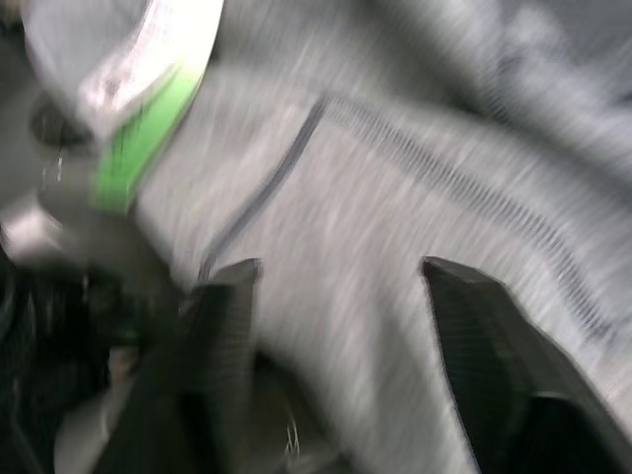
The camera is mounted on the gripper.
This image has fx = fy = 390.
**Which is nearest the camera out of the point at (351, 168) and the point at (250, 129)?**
point at (351, 168)

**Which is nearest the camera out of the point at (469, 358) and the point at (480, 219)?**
point at (469, 358)

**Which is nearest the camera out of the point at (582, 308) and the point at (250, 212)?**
point at (582, 308)

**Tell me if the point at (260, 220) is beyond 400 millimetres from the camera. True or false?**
False

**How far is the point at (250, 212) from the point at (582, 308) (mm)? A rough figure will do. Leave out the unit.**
121

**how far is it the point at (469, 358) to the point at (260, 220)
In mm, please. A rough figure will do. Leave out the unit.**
103

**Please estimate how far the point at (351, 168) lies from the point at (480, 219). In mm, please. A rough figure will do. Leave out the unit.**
53

